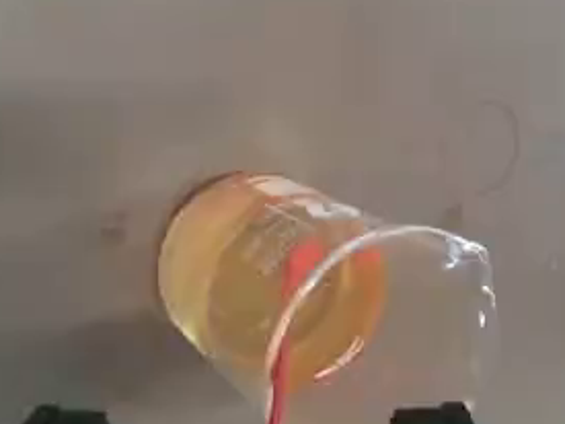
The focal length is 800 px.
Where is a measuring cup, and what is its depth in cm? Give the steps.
Pixel: (342, 315)
Endpoints: (160, 285), (478, 388)
Size in pixels = √((478 - 160)² + (388 - 285)²) = 334 px
True size ≈ 11.1 cm
Distance = focal length × true size / size in pixels = 800 × 11.1 / 334 = 26.6 cm
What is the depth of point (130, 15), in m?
0.261
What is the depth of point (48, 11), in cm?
24.8
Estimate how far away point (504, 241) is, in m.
0.364
